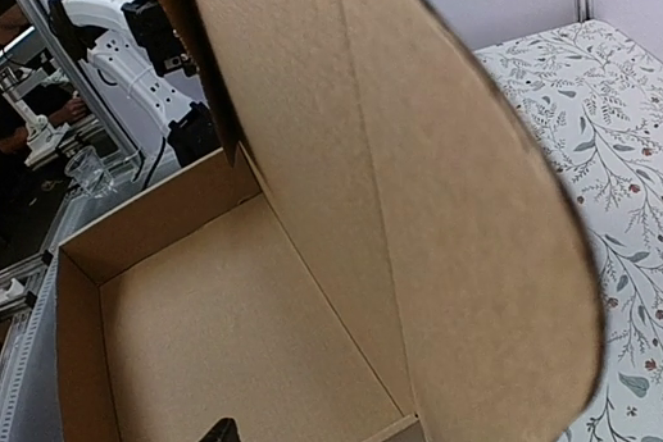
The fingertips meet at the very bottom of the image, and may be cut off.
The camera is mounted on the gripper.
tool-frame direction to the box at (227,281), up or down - Down.
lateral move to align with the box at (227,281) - 9.5 cm to the left.
